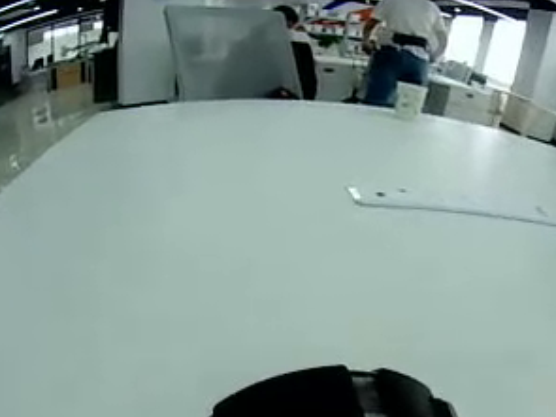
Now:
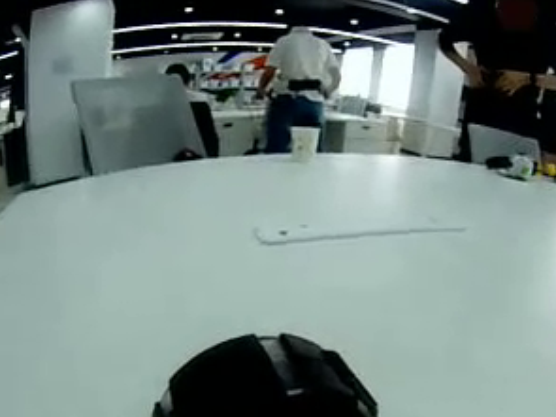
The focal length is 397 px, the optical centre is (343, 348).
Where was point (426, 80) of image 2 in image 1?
[535, 59]
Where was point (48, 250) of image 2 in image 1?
[117, 175]
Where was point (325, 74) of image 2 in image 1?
[431, 36]
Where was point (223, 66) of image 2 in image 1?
[328, 13]
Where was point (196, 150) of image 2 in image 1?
[293, 90]
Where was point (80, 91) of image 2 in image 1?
[173, 16]
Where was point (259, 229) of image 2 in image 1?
[352, 186]
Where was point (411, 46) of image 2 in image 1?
[523, 23]
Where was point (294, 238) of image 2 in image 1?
[391, 203]
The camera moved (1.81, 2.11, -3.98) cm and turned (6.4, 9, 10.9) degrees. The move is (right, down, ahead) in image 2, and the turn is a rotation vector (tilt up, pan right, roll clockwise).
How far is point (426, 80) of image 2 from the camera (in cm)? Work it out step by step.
Same point in image 1: (535, 59)
Lens distortion: too large to triangulate
Estimated depth ≈ 494.6 cm
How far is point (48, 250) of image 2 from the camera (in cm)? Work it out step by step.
Same point in image 1: (117, 175)
Lens distortion: too large to triangulate
Estimated depth ≈ 41.8 cm
